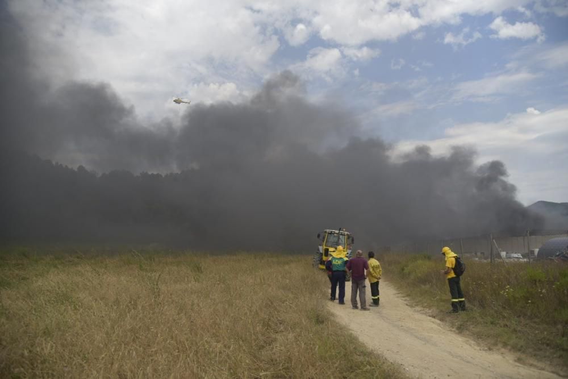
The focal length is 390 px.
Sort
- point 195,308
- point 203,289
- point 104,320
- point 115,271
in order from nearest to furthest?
point 104,320 → point 195,308 → point 203,289 → point 115,271

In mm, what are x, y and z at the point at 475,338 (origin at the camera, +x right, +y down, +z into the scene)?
(4390, 3421, 9023)

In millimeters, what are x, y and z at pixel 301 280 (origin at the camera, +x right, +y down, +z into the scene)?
(692, 3631, 15742)

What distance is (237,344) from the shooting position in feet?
21.1

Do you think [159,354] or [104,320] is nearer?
[159,354]

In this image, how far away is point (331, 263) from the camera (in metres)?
13.8

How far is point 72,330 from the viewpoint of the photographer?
6.34 m

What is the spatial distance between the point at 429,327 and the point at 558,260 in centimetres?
709

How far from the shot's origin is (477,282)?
1224 cm

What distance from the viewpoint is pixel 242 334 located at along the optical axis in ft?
23.1

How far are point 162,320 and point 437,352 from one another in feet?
17.4

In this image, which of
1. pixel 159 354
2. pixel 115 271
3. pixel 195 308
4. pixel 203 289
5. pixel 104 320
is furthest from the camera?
pixel 115 271

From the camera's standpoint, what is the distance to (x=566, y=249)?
1658 centimetres

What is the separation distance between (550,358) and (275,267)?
16.5 meters

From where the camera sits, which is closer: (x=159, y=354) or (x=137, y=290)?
(x=159, y=354)

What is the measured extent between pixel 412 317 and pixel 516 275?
3.16 m

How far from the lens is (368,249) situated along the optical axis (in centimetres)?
6034

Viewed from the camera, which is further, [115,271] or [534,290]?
[115,271]

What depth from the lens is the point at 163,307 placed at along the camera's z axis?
8.32 meters

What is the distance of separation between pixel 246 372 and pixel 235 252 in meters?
44.1

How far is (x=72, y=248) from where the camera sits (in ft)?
97.9

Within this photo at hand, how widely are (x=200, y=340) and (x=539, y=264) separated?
11408 mm

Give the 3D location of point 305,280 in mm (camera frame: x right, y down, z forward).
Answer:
(868, 3705, 16062)
